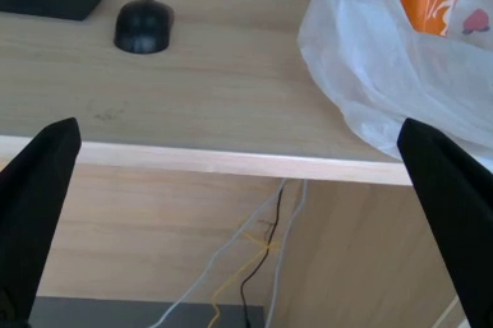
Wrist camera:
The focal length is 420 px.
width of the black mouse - 50 millimeters
